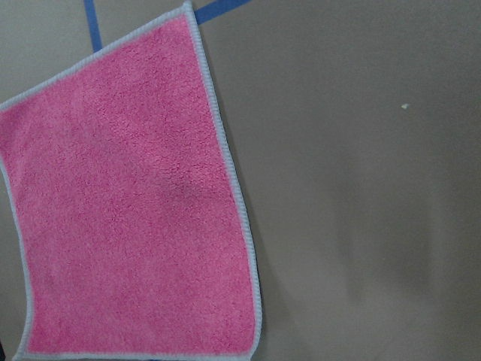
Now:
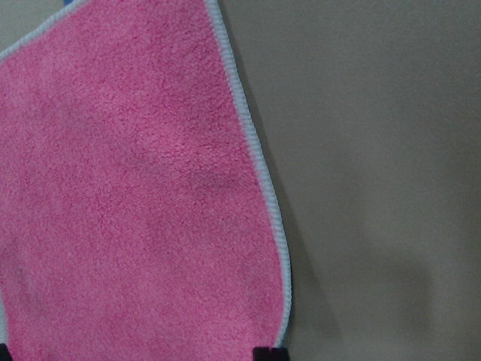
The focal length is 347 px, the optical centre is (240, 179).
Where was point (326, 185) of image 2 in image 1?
[280, 199]
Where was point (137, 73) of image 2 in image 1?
[146, 108]
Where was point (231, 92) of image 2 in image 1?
[214, 128]
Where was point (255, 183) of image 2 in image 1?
[230, 196]
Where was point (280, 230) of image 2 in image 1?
[248, 231]
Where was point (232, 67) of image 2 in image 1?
[216, 109]
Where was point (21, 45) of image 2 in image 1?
[57, 79]
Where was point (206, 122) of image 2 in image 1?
[196, 148]
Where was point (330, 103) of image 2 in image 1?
[284, 140]
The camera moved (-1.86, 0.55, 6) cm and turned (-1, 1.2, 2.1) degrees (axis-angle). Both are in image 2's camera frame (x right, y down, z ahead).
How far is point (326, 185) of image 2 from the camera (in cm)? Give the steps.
Match in image 1: (280, 199)
Lens distortion: small
Without the rotation = (280, 199) rotated by (1, -1.2, -2.1) degrees = (273, 192)
Shift in x = 273 - 326 = -53 px
Pixels from centre = 273 - 240 = 33 px
Depth = (focal length * move right - pixels from centre * move ahead) / shift = (347 * (-1.86) - 33 * 6) / (-53) = (-645.42 - 198) / (-53) = -843.42 / (-53) = 15.9 cm
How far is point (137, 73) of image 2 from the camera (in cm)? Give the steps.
Match in image 1: (146, 108)
Lens distortion: small
Without the rotation = (146, 108) rotated by (1, -1.2, -2.1) degrees = (135, 105)
Shift in y = 105 - 73 = 32 px
Pixels from centre = 105 - 179 = -74 px
Depth = (focal length * move down - pixels from centre * move ahead) / shift = (347 * 0.55 - (-74) * 6) / 32 = (190.85 - (-444)) / 32 = 634.85 / 32 = 19.8 cm
